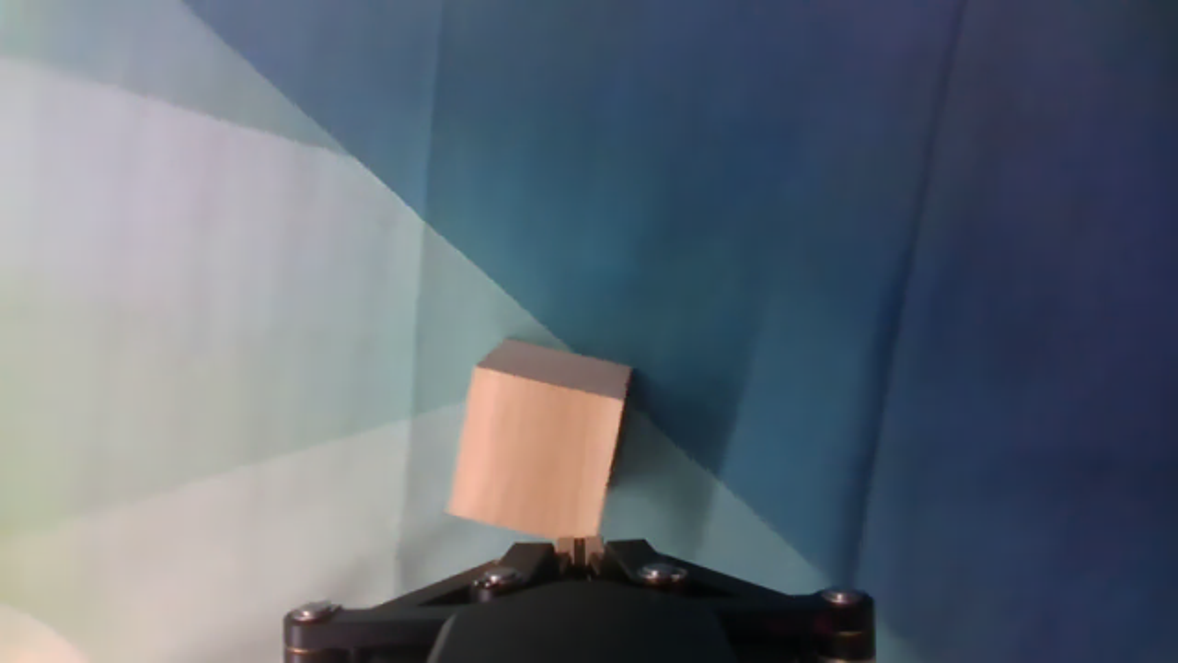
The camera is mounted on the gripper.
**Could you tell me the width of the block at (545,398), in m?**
approximately 0.056m

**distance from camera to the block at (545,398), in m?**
approximately 0.307m

